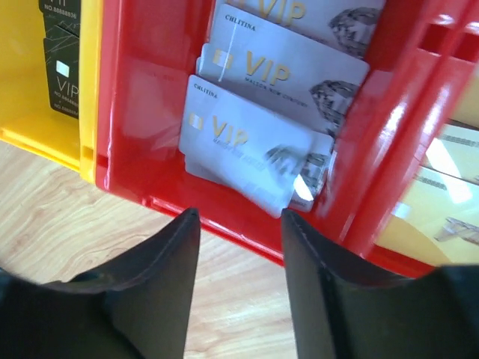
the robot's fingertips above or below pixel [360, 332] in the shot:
above
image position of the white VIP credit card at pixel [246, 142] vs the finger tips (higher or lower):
higher
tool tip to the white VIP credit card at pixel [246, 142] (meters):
0.06
